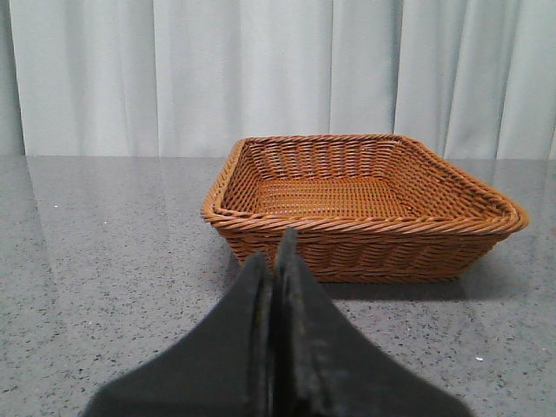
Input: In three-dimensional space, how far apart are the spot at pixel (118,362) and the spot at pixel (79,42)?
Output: 65.5 centimetres
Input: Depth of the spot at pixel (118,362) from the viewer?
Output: 25.7 centimetres
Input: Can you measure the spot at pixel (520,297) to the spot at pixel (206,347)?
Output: 32.7 centimetres
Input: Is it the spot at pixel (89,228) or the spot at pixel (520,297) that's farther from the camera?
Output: the spot at pixel (89,228)
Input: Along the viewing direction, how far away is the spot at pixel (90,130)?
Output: 79.7 centimetres
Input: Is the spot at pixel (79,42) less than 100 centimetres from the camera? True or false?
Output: true
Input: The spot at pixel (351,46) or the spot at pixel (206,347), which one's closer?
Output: the spot at pixel (206,347)
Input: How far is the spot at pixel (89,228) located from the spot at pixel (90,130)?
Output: 39.4 centimetres
